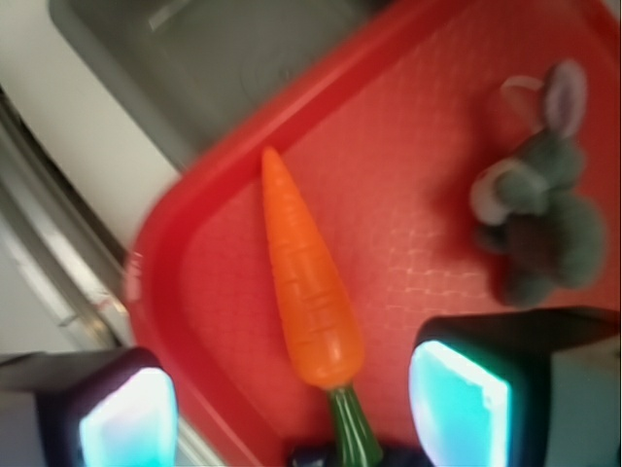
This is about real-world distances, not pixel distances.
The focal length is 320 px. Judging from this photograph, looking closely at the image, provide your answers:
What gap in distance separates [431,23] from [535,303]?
12.8cm

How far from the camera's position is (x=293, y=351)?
114 mm

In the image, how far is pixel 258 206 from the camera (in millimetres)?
137

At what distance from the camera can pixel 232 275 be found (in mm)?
136

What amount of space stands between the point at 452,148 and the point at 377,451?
124mm

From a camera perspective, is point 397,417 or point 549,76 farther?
point 397,417

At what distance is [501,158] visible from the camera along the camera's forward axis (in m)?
0.14

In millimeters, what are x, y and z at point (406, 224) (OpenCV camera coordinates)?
(47, -6, 135)

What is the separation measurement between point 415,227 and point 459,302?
0.04 meters

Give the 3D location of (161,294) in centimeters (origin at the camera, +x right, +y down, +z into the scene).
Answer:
(-5.4, 2.3, 12.8)

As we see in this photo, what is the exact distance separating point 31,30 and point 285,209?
157 mm

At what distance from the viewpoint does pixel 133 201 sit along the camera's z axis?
0.14 metres

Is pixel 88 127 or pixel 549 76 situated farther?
pixel 88 127

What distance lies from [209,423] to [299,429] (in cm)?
3.9

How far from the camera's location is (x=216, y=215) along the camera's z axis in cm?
13.7

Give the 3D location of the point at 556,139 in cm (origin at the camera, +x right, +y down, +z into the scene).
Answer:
(9.3, -3.5, 10.6)

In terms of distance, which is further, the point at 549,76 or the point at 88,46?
the point at 88,46

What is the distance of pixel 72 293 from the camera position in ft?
0.42

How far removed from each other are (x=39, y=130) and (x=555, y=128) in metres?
0.21

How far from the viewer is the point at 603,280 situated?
0.13 meters

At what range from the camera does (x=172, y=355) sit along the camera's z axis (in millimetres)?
123
